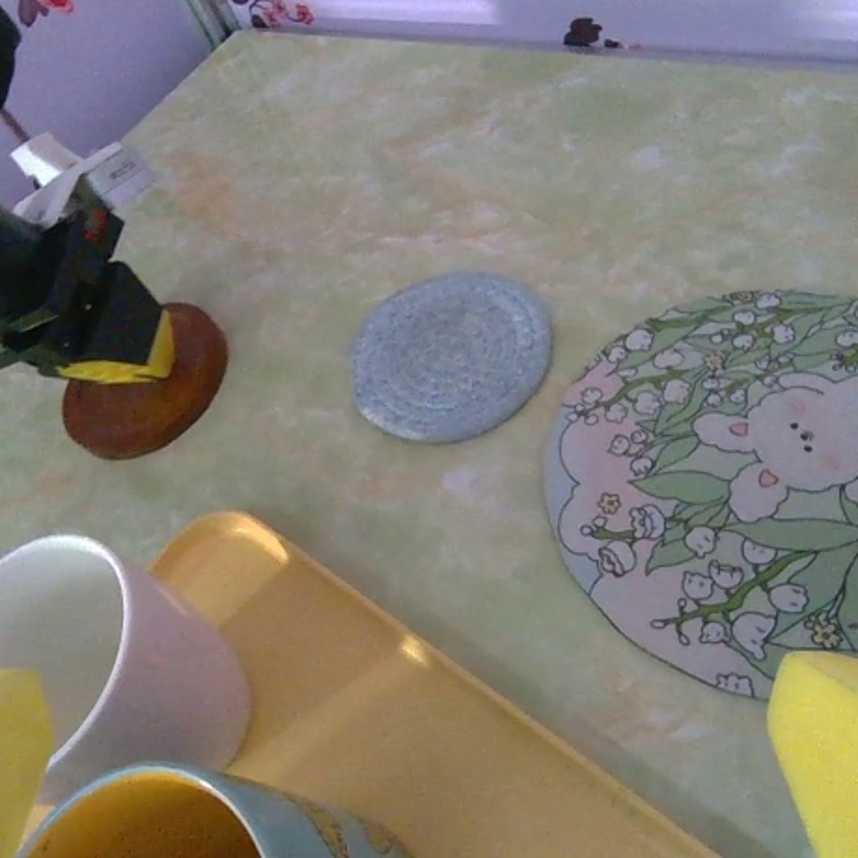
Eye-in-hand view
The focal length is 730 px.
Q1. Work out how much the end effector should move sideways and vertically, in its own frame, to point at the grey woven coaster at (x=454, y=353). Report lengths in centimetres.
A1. Right by 2.8 centimetres / down by 5.5 centimetres

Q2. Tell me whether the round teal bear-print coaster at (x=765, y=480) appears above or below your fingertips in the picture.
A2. Above

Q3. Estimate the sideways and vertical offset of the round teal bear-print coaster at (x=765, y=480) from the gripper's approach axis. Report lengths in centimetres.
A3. Right by 14.3 centimetres / down by 7.1 centimetres

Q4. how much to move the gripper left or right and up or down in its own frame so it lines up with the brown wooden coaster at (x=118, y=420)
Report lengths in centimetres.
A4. Left by 15.8 centimetres / down by 10.4 centimetres

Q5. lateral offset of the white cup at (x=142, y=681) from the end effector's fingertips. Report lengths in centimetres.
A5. Left by 7.9 centimetres

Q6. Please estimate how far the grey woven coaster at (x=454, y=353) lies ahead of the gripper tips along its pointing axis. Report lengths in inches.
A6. 10.9 inches

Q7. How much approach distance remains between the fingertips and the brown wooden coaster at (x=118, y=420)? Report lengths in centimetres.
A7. 30.1 centimetres

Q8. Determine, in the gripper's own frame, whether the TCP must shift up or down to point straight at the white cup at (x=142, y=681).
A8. Down

